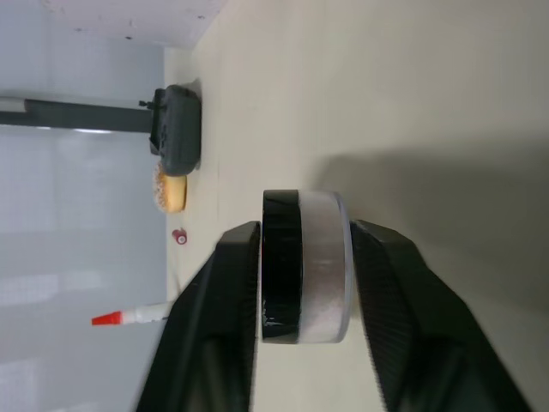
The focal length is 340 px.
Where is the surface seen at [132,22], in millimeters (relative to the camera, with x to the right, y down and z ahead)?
(-140, -177, 328)

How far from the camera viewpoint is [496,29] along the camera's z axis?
0.271 feet

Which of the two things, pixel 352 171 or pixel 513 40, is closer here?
pixel 513 40

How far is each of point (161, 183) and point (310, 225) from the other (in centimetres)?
42.0

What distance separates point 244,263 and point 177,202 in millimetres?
420

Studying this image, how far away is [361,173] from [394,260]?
0.184ft

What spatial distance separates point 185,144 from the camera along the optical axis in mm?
372

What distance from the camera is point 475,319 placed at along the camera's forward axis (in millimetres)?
62

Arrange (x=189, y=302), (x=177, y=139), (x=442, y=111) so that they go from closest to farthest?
(x=189, y=302) → (x=442, y=111) → (x=177, y=139)

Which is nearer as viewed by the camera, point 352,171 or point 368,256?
point 368,256

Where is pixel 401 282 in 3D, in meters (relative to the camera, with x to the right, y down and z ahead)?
(0.024, 0.015, 0.065)

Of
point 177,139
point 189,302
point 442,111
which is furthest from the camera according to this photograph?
point 177,139

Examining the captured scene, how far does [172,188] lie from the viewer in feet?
1.498

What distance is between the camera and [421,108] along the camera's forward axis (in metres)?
0.099

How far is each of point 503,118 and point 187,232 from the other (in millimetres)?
460

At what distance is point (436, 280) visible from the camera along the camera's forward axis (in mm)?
65

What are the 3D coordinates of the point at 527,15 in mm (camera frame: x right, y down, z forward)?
(59, -44, 77)

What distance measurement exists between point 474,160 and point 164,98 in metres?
0.356

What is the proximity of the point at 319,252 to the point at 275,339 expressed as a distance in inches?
1.03

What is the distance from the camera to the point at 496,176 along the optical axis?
81 millimetres

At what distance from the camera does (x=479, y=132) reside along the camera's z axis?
0.085m

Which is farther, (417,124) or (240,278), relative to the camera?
(417,124)

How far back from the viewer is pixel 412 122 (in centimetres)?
10.1
